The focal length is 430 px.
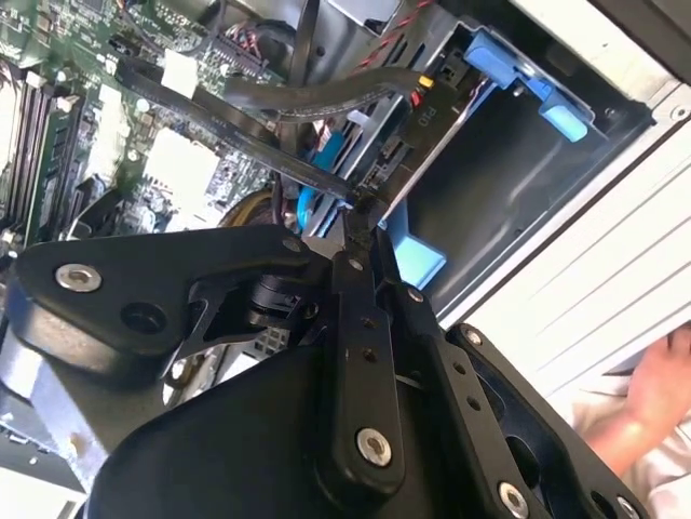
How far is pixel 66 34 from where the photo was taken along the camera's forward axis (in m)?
0.266

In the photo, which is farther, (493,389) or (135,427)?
(493,389)

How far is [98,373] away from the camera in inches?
2.65

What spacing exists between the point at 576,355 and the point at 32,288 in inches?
18.34

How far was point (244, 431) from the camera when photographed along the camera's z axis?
0.216 feet

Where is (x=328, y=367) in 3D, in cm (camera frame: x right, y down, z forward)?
(-0.3, 2.0, 8.1)

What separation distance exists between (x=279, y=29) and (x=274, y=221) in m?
0.114

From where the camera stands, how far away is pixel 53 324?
64mm

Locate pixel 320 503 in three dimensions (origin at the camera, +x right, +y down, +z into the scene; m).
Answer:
(-0.004, 0.035, 0.061)

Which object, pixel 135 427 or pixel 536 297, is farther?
pixel 536 297

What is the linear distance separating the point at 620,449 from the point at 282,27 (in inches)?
26.38

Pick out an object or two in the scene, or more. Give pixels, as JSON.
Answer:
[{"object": "flat black cable", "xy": [238, 136]}]

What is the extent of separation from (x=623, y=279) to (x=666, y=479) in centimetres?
37.8

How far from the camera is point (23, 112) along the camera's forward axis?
289 mm

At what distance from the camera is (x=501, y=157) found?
0.706ft

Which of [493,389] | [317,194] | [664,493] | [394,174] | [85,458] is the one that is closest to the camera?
[85,458]

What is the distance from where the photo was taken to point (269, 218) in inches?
10.23

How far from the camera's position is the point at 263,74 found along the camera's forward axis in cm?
27.1
